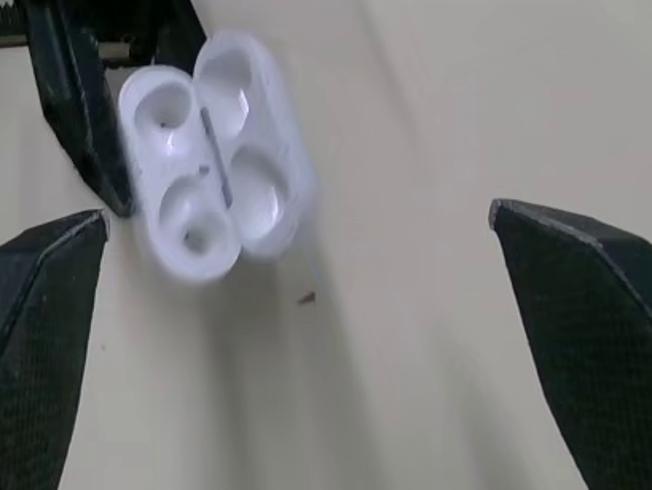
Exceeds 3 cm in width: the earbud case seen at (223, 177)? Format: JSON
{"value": true}

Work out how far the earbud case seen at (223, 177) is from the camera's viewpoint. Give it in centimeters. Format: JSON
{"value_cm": 14.8}

